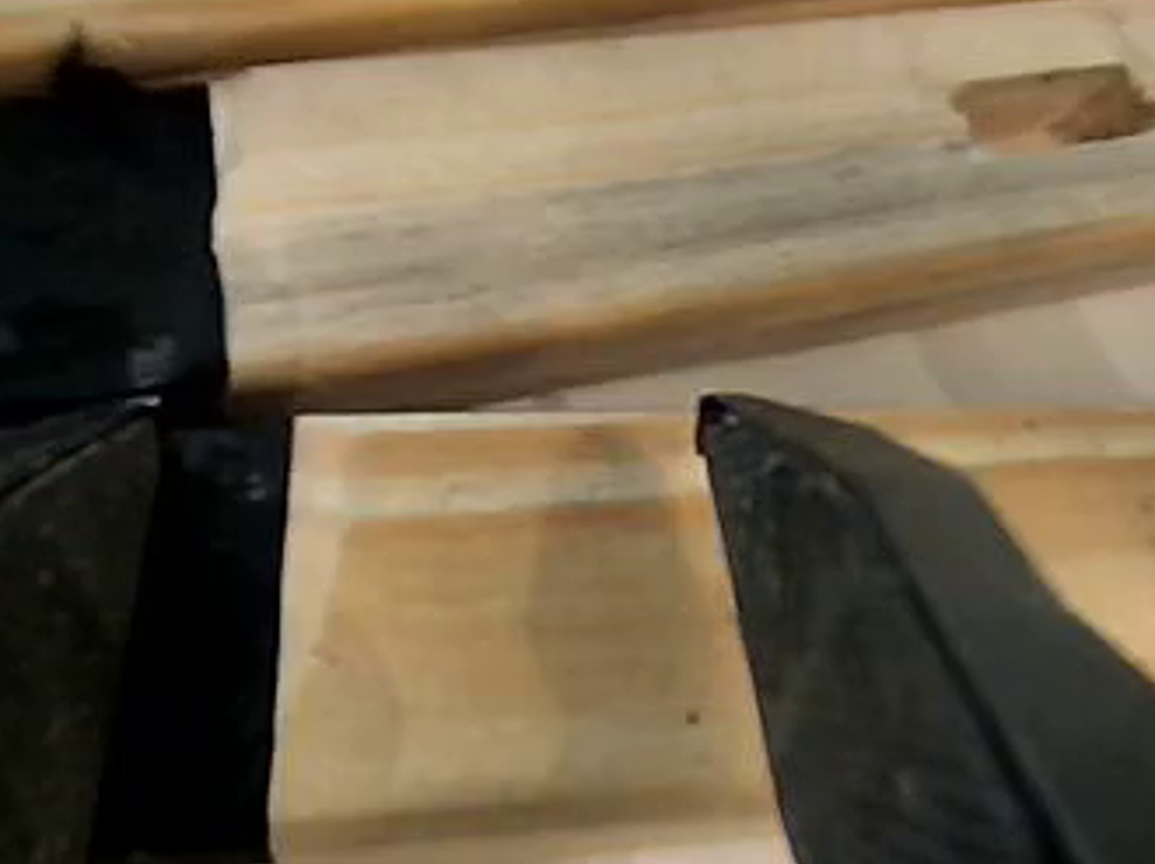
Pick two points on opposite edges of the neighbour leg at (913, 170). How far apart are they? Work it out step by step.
Real size ≈ 3.7 cm
Edges: (898, 18), (926, 300)
Apparent size = √((926 - 898)² + (300 - 18)²) = 283 px
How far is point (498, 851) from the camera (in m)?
0.094
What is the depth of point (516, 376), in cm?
11.6
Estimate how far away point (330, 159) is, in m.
0.115
